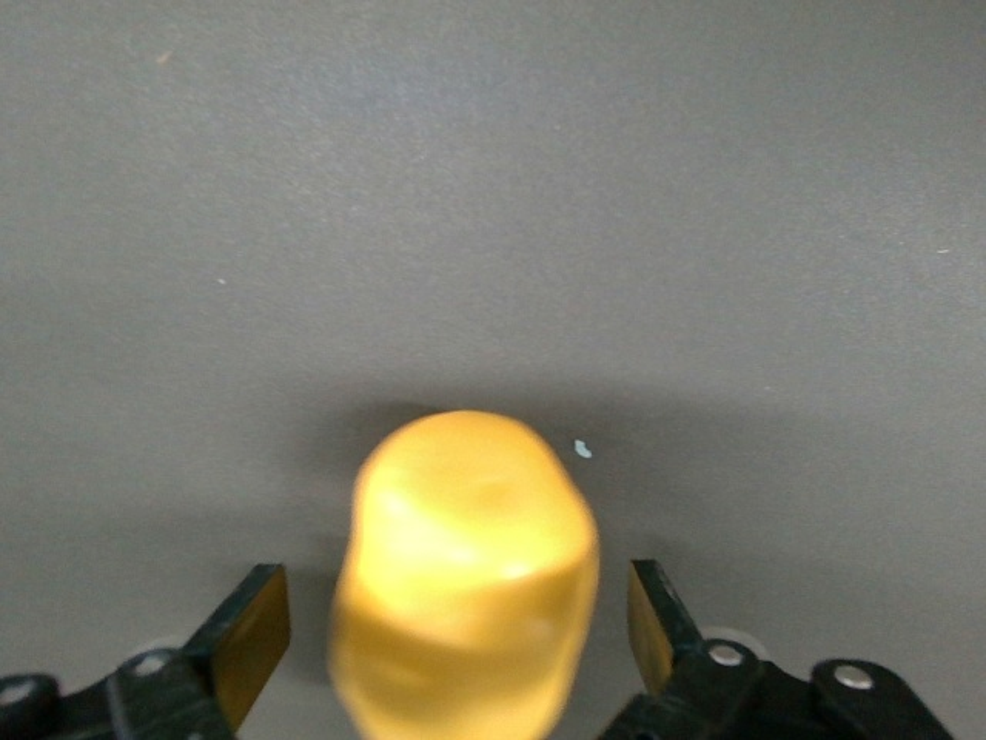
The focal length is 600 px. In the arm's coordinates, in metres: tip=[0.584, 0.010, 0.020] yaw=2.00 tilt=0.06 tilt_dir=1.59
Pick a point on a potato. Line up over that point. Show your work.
Potato: pixel (464, 577)
Where the gripper would land: (460, 602)
Offset right in the image ≈ 0.002 m
Offset up in the image ≈ 0.021 m
Image right, in the arm's axes = (cos(yaw), sin(yaw)) = (cos(2.00), sin(2.00)) = (-0.416, 0.909)
Image up, in the arm's axes = (-sin(yaw), cos(yaw)) = (-0.909, -0.416)
Move = offset right × image right + offset up × image up = 0.002 × (-0.416, 0.909) + 0.021 × (-0.909, -0.416) = (-0.020, -0.007) m
Target = tip + move = (0.584, 0.010) + (-0.020, -0.007) = (0.564, 0.003) m
Distance to move = √((-0.020)² + (-0.007)²) = 0.021 m
Lined up before the move (within 0.02 m)? 0.021 ≥ 0.02, so no
